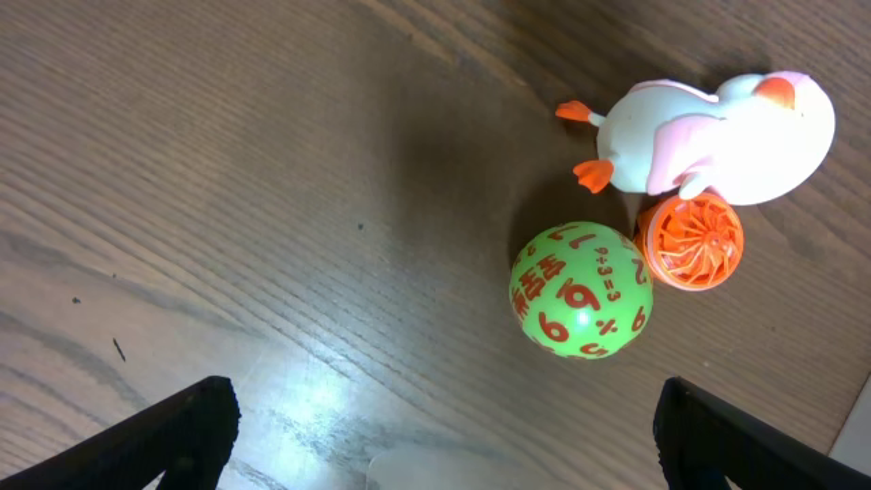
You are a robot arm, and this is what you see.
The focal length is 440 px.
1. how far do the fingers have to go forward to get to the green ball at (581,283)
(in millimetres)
90 mm more.
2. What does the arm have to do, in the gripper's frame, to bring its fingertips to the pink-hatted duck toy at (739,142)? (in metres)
Go 0.143 m right, 0.025 m up and 0.136 m forward.
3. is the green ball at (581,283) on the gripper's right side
yes
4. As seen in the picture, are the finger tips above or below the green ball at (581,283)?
The finger tips appear below the green ball at (581,283) in the picture.
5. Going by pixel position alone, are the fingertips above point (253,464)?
Yes.
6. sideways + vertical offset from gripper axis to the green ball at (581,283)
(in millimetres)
In the gripper's own frame, pointing the fingers straight at the green ball at (581,283) calls for a shift of 61 mm right and 24 mm down.
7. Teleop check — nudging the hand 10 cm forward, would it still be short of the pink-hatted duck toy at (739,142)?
yes
